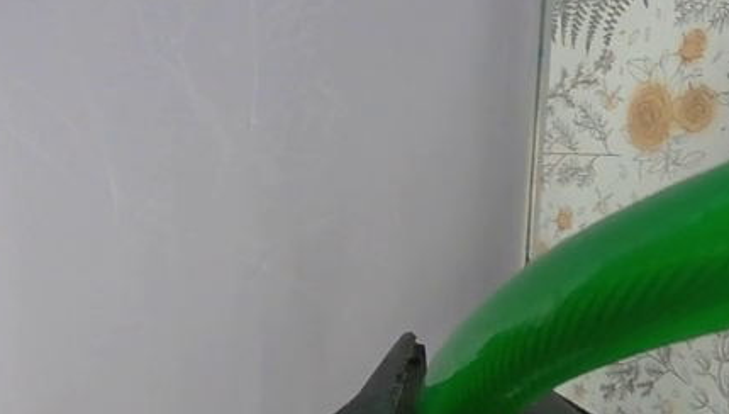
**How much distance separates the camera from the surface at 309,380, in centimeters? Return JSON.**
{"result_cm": 65.0}

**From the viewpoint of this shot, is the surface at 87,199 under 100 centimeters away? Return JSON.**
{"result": true}

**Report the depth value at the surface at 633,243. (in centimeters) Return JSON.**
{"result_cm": 7.9}

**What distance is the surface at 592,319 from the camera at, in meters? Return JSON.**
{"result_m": 0.082}

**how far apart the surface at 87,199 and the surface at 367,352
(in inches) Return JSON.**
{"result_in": 10.4}

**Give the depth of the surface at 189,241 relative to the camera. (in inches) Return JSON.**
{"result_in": 23.4}

